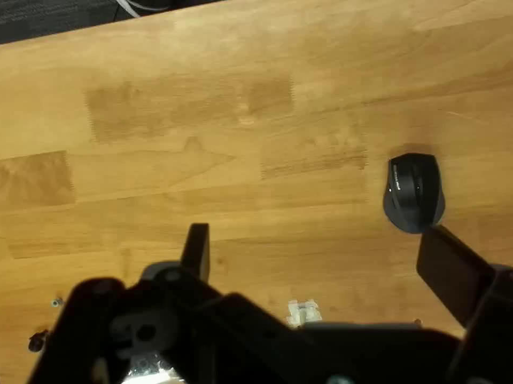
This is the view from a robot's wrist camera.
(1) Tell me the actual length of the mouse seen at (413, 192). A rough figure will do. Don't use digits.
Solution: four inches
